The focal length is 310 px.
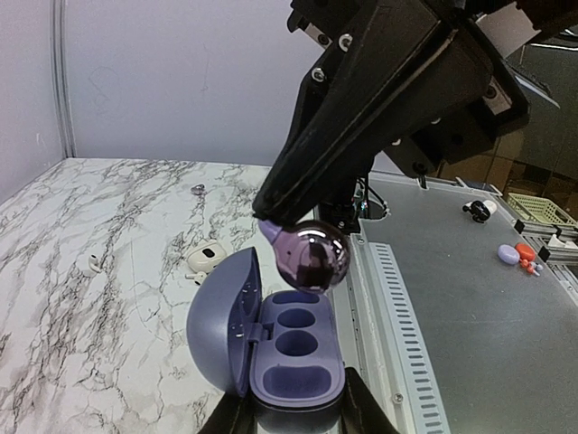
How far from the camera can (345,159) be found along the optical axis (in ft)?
0.242

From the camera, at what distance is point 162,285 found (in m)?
0.365

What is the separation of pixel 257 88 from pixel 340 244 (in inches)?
27.20

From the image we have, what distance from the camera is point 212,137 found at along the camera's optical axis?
738 millimetres

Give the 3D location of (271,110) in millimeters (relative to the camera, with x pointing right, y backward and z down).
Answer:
(-56, -702, -271)

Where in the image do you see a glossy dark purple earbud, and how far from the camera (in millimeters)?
(312, 256), 70 millimeters

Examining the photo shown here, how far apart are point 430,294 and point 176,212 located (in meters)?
0.437

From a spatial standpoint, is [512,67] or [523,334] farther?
[512,67]

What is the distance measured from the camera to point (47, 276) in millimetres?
337

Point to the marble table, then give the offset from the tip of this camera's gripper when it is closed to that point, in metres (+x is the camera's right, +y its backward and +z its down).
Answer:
[108, 208], offset (-0.350, -0.407, -0.081)

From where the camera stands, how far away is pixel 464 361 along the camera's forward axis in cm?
30.6

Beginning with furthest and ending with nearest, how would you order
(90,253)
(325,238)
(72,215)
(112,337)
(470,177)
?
(470,177), (72,215), (90,253), (112,337), (325,238)

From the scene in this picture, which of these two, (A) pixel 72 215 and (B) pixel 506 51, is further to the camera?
(A) pixel 72 215

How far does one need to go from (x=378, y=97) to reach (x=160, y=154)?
0.805 metres

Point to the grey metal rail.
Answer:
[405, 328]

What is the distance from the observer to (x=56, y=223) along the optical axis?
0.441 metres

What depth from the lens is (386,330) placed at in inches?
13.43

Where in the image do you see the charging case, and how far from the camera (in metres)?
[298,362], 0.080 metres

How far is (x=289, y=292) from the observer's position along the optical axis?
4.80 inches

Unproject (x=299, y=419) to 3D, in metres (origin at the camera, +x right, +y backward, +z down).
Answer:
(0.001, -0.066, 0.050)

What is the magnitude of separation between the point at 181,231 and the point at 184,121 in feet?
1.256
